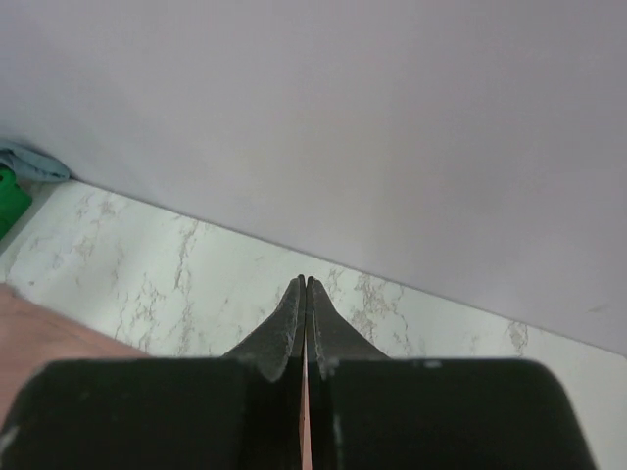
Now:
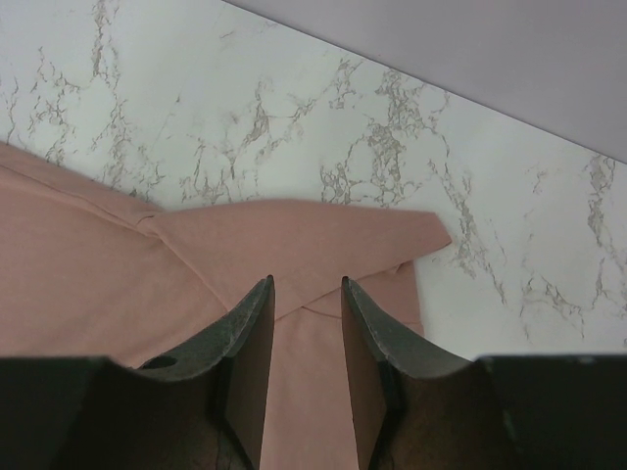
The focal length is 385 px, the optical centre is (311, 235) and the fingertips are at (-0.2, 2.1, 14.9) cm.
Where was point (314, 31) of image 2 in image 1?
[313, 253]
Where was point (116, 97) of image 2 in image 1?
[187, 301]
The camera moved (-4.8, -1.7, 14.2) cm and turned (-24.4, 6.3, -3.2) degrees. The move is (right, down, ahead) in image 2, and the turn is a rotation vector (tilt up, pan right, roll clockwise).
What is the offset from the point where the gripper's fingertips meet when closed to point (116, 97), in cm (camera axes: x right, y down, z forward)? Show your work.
Same point in image 1: (187, 301)
Lens distortion: small, but the shift is too small to rely on once the turn is undone
Depth by eye ~ 31.2 cm
Right of the camera ~ -16.1 cm
Down from the camera ~ -11.4 cm
Offset = (right, down, depth) - fingertips = (-16.1, -11.4, 31.2) - (-0.2, 2.1, 14.9) = (-15.9, -13.5, 16.3) cm
Between the fingers? no
